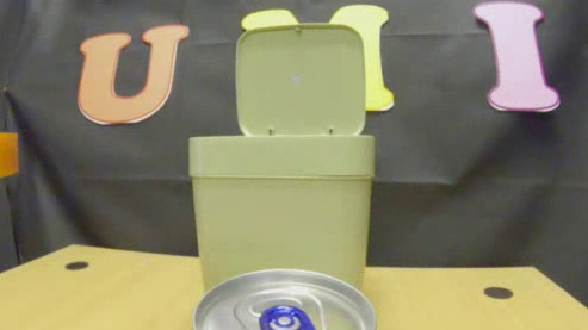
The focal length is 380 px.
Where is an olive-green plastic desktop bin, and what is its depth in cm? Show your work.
Location: (282, 176)
Opposite edges: (189, 156), (373, 155)
Size in pixels = √((373 - 189)² + (156 - 155)²) = 184 px
Actual size ≈ 18.9 cm
Distance = focal length · actual size / size in pixels = 380 · 18.9 / 184 = 39.0 cm
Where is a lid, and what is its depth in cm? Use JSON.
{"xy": [298, 60], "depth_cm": 51.7}
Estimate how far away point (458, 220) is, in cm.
77.6
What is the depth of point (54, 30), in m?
0.820
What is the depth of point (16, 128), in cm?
86.9
